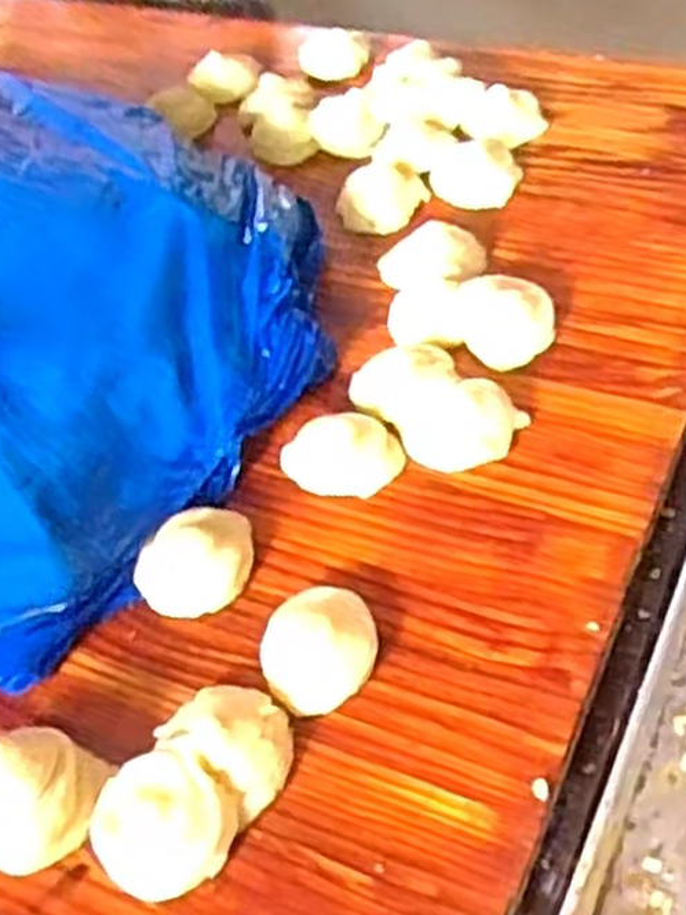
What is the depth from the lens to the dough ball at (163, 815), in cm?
62.7
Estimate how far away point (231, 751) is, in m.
0.64
